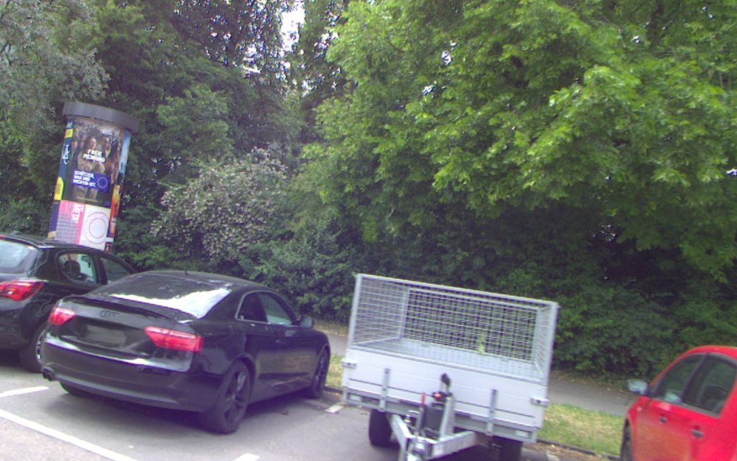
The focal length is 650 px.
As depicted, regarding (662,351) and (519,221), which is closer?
(662,351)

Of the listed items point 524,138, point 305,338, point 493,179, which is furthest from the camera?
point 493,179

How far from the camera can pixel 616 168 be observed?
1127 centimetres

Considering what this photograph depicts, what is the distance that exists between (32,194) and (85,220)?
11.0 metres

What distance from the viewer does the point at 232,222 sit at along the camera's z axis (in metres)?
17.8

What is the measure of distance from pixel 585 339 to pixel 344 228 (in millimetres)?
6249

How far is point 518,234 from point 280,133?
1188cm

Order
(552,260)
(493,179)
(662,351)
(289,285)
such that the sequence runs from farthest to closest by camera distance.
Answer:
1. (289,285)
2. (552,260)
3. (662,351)
4. (493,179)

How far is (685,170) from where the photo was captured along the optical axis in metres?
11.8

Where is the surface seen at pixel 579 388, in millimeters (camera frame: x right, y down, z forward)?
(3775, 2776, 12391)

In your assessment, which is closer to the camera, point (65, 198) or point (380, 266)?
point (65, 198)

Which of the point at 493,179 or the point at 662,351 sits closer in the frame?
the point at 493,179

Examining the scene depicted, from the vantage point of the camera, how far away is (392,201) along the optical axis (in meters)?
15.0

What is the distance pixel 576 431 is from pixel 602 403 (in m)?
3.00

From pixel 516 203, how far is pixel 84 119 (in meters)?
8.76

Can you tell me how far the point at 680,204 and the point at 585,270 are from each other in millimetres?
3109

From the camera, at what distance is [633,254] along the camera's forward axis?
52.3ft

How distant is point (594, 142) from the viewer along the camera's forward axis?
38.5 feet

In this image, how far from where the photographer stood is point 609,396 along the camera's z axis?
11977 millimetres

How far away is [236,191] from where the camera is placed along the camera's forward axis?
18.4m

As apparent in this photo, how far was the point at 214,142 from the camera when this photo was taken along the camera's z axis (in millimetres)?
19215

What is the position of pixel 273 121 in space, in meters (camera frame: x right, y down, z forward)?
(-3.42, -3.76, 23.31)

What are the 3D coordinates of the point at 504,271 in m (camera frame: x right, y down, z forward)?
(2.93, 0.88, 14.87)
